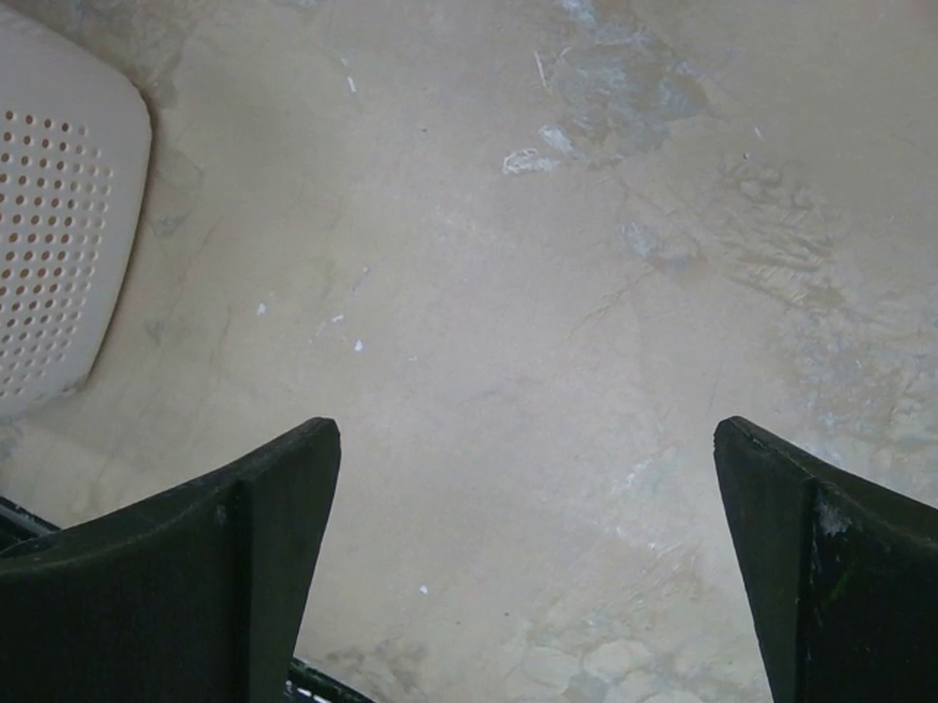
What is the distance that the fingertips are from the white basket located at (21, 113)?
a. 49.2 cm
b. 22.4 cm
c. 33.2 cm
c. 33.2 cm

